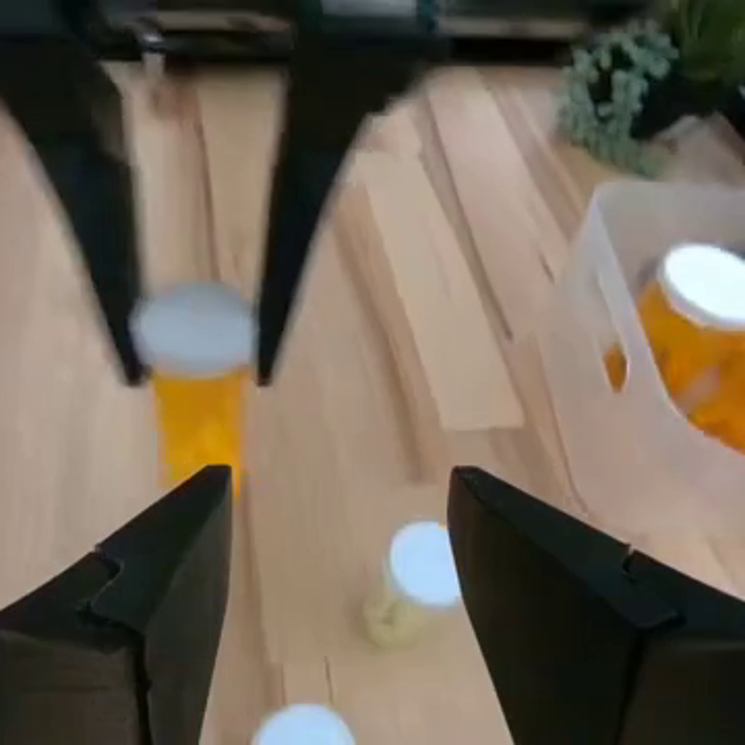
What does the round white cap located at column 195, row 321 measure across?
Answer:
2.6 cm.
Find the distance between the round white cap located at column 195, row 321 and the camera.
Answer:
14.3 cm.
